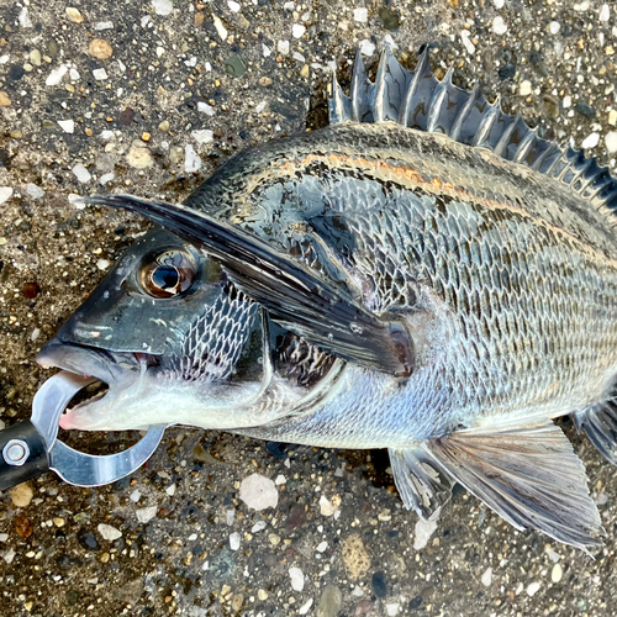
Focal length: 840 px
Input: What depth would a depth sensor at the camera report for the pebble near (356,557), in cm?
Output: Roughly 36.1 cm
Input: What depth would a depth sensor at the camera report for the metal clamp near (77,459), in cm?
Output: Roughly 27.5 cm
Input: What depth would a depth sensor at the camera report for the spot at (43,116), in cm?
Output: Roughly 31.4 cm
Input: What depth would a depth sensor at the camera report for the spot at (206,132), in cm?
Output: Roughly 33.3 cm
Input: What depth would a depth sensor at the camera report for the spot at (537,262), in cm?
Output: Roughly 31.7 cm
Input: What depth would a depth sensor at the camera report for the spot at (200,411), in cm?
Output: Roughly 26.5 cm
